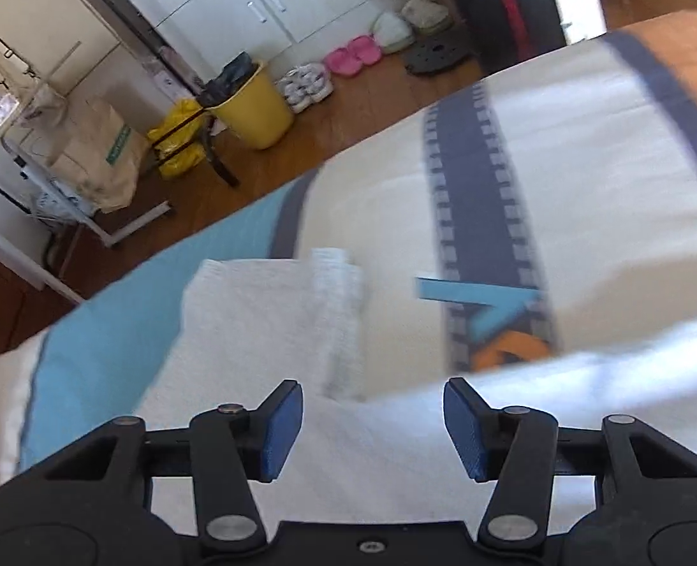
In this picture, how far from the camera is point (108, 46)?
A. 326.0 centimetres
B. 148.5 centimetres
B
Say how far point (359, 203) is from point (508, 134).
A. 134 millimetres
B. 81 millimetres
A
